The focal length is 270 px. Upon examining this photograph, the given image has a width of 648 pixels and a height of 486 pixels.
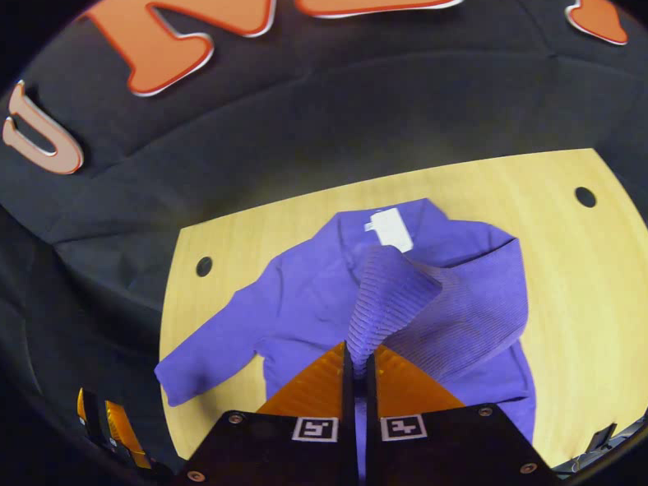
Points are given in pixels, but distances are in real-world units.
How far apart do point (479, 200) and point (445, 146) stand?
134mm

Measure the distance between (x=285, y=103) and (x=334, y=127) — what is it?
0.088 m

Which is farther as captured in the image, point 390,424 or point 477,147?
point 477,147

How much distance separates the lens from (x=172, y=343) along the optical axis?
516 millimetres

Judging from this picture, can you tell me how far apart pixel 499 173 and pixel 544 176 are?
112 millimetres

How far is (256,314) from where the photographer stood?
454mm

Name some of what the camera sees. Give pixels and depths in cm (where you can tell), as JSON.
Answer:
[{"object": "purple shirt", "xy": [315, 298], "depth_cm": 42.9}, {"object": "light wooden counter", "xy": [594, 289]}, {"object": "small white tag", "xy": [389, 229], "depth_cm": 45.8}]

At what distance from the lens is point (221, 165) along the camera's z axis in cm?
40.4

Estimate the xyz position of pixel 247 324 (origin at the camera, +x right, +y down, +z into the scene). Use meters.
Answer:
(-0.141, 0.168, 0.449)

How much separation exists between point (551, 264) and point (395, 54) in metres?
0.432

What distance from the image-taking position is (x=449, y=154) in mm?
445

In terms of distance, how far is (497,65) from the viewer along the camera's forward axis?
7.88 inches

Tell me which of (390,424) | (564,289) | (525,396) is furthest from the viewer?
(564,289)

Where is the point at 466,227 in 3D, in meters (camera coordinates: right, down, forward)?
(0.242, -0.030, 0.402)

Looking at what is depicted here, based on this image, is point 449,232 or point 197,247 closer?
point 449,232

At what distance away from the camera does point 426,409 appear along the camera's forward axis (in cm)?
7.0

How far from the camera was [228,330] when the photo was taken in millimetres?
451

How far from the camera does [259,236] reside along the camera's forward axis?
0.573m
